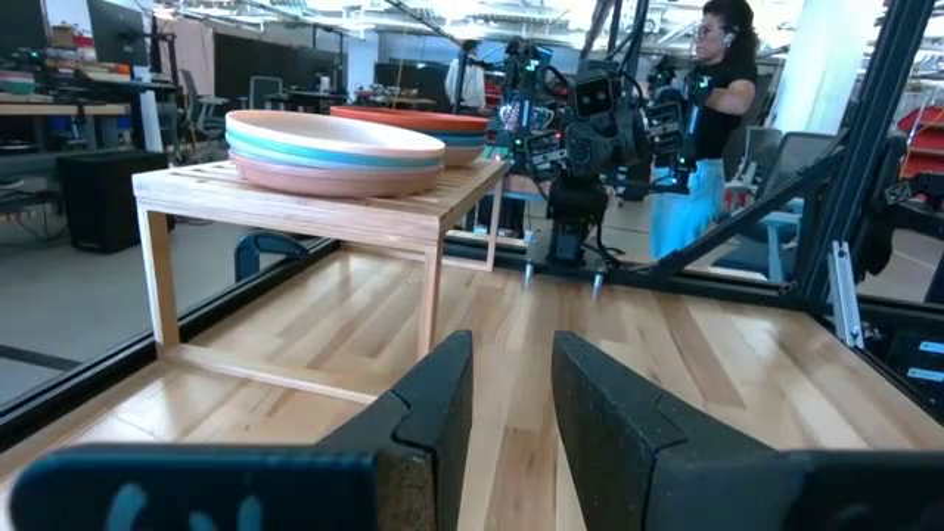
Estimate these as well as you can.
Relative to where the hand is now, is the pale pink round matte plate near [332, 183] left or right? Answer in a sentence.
Horizontally, the pale pink round matte plate near [332, 183] is offset from the gripper to the left.
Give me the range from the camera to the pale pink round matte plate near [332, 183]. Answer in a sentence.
Relative to the camera, the pale pink round matte plate near [332, 183] sits at a depth of 35.5 cm.
